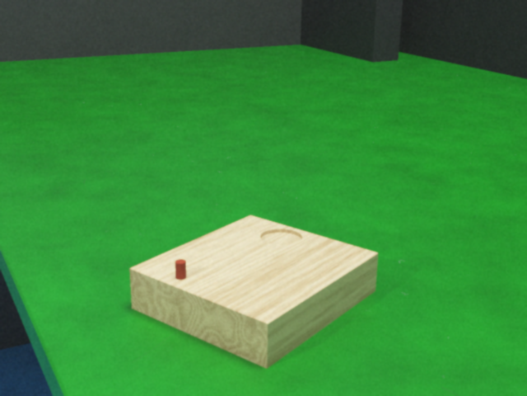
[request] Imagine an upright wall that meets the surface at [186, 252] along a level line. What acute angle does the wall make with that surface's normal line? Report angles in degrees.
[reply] 0°
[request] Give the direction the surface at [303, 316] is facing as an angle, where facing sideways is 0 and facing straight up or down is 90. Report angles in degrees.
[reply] 0°
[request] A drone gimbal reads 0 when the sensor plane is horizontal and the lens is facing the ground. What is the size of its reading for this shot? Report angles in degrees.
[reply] 70°
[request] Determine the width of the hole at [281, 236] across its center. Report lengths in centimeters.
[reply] 4 cm
